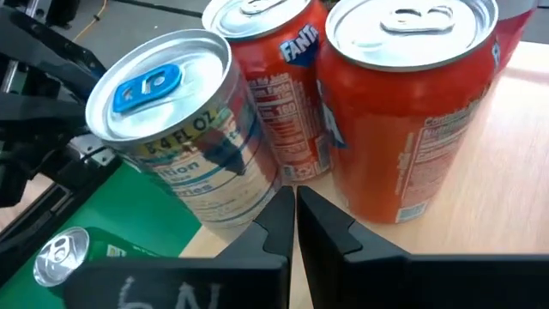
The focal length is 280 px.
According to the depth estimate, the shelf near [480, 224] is 16.4 cm from the camera.
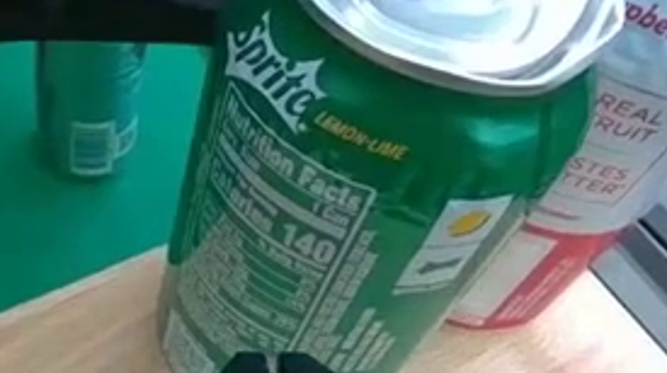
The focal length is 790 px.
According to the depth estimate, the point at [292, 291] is 14.2 cm from the camera.
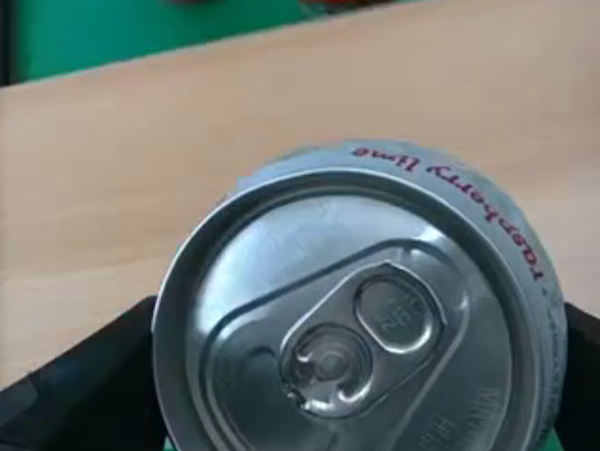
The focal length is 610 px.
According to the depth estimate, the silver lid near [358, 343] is 8.5 cm from the camera.
